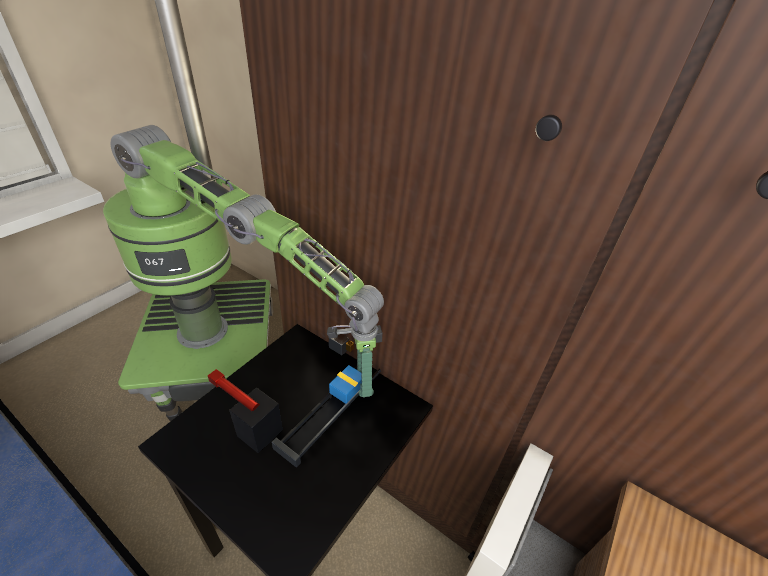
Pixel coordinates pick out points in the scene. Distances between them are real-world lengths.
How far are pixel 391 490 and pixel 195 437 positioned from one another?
0.926 meters

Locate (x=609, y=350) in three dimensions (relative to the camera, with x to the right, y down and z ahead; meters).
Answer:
(0.442, 0.122, 0.820)

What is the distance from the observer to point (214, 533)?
4.870ft

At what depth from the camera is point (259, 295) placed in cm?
192.2

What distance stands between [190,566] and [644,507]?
1.518 meters

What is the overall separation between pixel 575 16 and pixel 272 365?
115.8 centimetres

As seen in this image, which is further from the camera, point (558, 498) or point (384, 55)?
point (558, 498)

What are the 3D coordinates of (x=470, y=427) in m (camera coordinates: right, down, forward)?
(0.248, 0.400, 1.201)

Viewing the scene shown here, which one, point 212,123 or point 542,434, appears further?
point 212,123

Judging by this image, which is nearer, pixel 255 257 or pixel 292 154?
pixel 292 154

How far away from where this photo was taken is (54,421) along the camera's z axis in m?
1.943

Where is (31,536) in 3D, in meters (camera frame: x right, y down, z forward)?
(-0.898, 0.633, 1.067)

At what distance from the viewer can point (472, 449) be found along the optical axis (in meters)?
1.248

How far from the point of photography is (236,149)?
2.270 meters

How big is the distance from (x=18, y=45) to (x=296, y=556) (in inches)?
88.71

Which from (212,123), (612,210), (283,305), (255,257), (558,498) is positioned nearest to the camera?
(612,210)

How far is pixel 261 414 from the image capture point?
106.0cm

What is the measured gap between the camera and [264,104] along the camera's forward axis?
1037 mm

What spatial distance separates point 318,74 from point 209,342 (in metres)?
1.172

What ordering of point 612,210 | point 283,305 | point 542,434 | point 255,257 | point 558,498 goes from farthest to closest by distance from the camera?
point 255,257, point 283,305, point 558,498, point 542,434, point 612,210

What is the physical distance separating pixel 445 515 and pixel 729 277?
1290 millimetres

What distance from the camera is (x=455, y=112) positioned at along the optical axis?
0.762 metres

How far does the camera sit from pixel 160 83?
2280 millimetres
